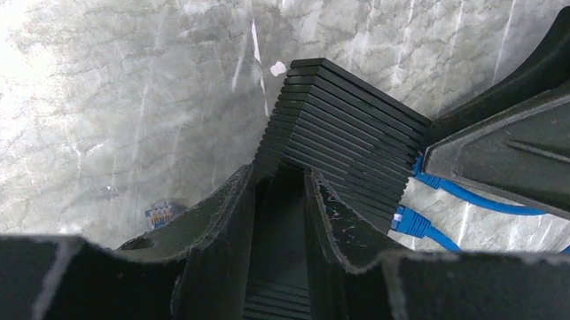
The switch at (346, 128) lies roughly 3.3 centimeters from the fingertips.
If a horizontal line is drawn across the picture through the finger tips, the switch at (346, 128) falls above it.
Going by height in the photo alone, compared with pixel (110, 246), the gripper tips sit higher.
